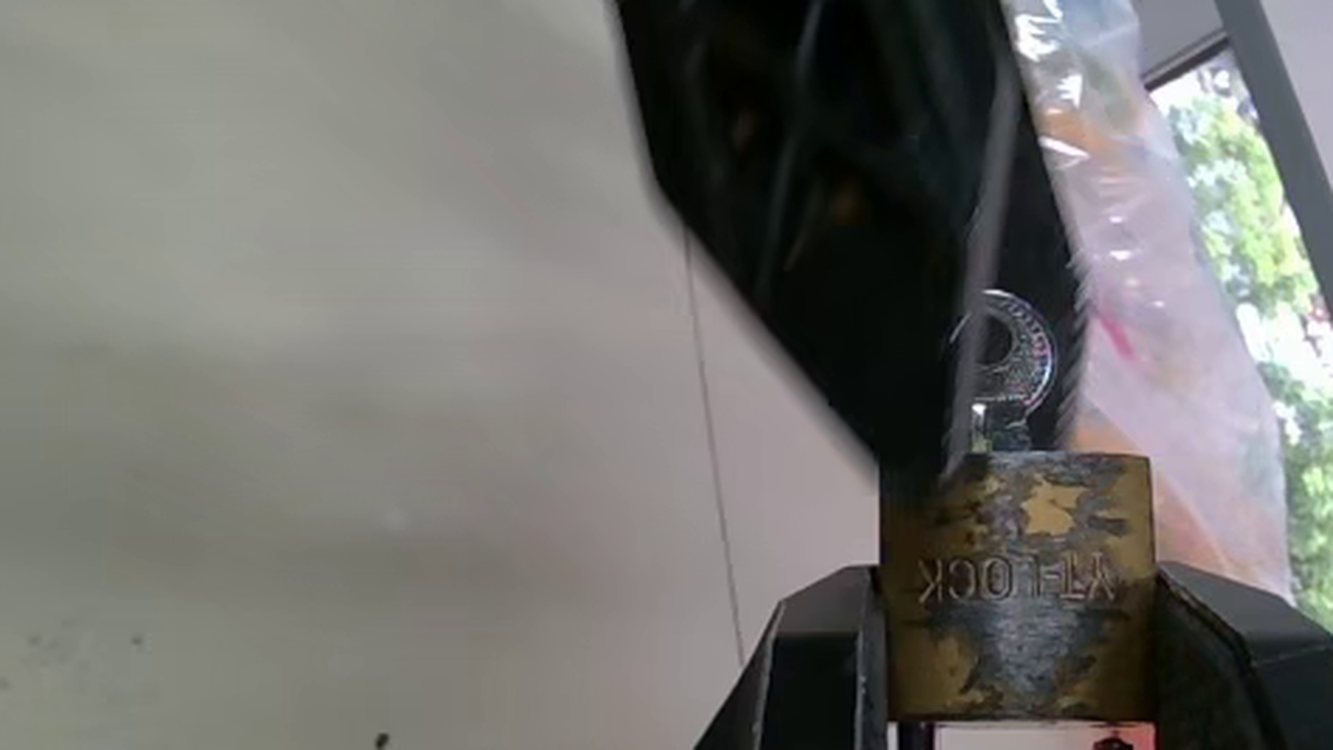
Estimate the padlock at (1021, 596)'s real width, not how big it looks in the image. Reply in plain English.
It's about 2.3 centimeters across.
